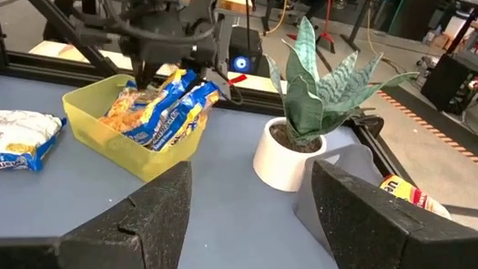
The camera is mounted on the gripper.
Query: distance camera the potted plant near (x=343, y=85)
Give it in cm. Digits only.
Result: 40.5
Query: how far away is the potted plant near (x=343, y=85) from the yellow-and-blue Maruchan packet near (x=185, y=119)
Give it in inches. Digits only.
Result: 8.5
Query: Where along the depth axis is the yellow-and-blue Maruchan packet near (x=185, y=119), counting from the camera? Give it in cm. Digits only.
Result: 36.8
